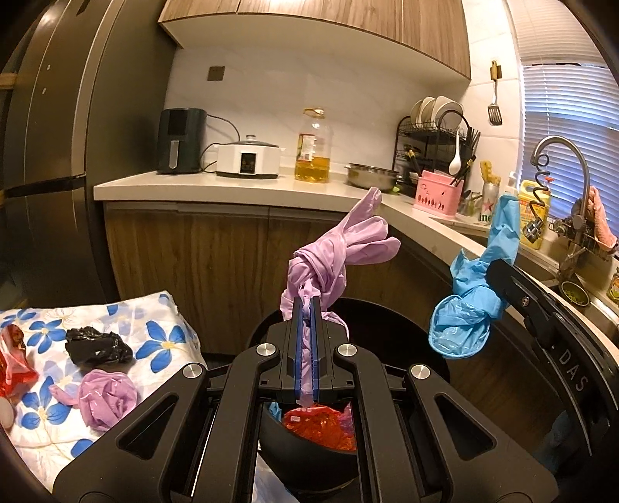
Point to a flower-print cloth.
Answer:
[163, 337]

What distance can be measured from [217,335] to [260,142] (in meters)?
0.795

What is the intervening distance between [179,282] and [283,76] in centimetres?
109.3

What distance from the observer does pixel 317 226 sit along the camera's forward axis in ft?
2.427

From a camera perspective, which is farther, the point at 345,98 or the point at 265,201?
the point at 345,98

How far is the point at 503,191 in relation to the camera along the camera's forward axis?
69.1cm

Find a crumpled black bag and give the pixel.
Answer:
(97,346)

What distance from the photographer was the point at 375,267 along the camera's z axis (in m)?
0.755

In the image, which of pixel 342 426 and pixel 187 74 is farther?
pixel 187 74

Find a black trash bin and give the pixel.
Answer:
(310,461)

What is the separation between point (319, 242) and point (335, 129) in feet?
3.910

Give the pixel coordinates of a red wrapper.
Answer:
[12,360]

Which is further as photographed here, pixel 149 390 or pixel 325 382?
pixel 149 390

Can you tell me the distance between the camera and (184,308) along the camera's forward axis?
2.527 ft

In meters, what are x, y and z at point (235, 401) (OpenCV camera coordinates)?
(-0.020, 0.044, 0.054)

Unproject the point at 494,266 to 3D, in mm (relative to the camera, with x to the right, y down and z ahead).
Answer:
(112, 12, 107)

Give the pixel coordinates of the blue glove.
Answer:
(476, 286)

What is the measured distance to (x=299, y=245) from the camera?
75.4 centimetres

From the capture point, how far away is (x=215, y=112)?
3.295 feet

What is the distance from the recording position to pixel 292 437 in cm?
13.1

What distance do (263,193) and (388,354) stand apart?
53.3 centimetres

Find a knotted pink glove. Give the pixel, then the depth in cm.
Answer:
(341, 248), 13.5 cm

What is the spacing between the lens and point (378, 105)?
3.667ft
